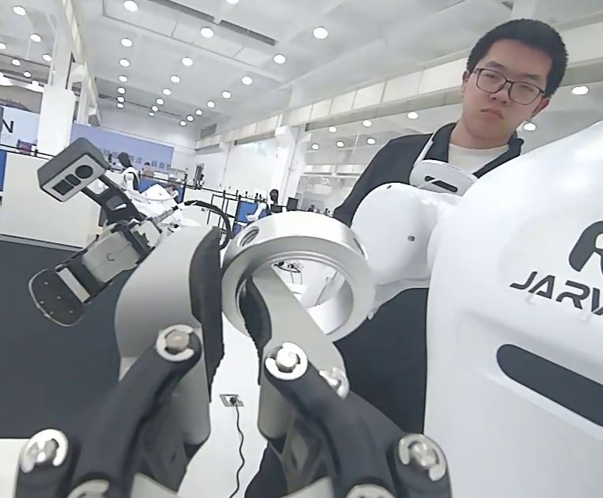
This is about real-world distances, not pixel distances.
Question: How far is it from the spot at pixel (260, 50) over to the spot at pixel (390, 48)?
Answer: My estimate is 2.4 metres.

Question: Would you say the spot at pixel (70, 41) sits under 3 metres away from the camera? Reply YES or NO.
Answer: NO

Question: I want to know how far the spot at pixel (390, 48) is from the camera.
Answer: It's 6.6 metres away.

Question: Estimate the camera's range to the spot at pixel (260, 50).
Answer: Looks like 7.3 metres.

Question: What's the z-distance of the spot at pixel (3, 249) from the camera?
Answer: The depth is 0.9 metres.

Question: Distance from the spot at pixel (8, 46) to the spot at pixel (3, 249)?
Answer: About 7.7 metres, straight-line.

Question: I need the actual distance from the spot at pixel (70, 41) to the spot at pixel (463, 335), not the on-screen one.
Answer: 8.2 metres

